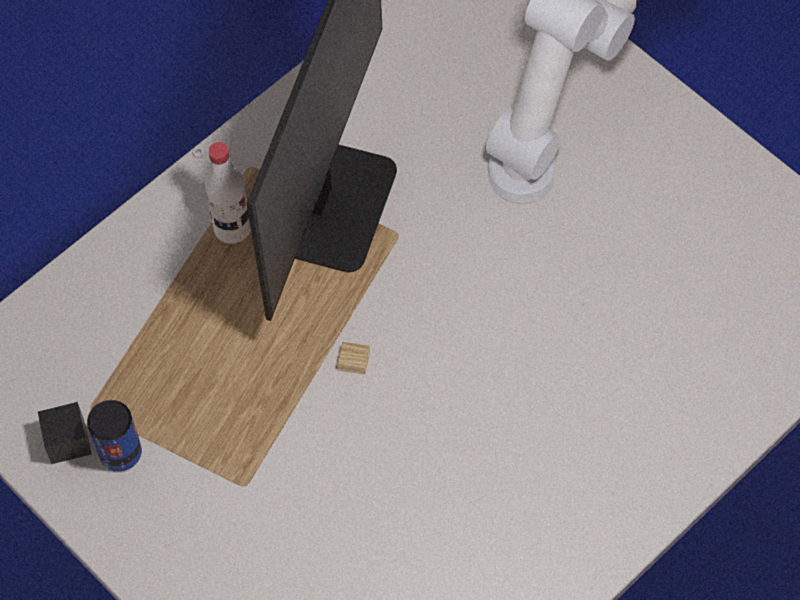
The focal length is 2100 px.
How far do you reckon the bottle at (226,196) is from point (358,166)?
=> ~0.9 ft
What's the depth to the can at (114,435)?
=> ~10.0 ft
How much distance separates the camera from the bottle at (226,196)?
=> ~10.5 ft
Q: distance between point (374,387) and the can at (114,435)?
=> ~1.4 ft
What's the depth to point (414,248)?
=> ~10.9 ft
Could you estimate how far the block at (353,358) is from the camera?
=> ~10.5 ft
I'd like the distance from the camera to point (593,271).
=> ~10.8 ft
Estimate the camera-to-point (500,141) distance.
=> ~10.7 ft
